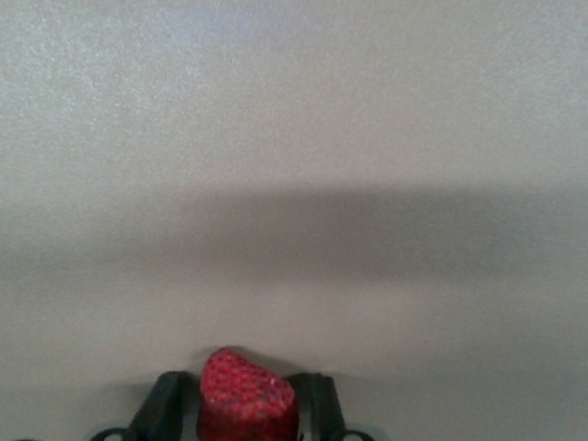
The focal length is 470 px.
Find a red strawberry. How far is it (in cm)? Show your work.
Pixel: (248, 435)
Endpoints: (199, 416), (297, 416)
Apparent size = 297 - 199 = 98 px
Real size: about 2.9 cm
Distance = focal length * real size / apparent size = 470 * 2.9 / 98 = 13.9 cm
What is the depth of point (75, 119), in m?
0.140
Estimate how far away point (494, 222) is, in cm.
14.9
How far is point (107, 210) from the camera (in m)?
0.145
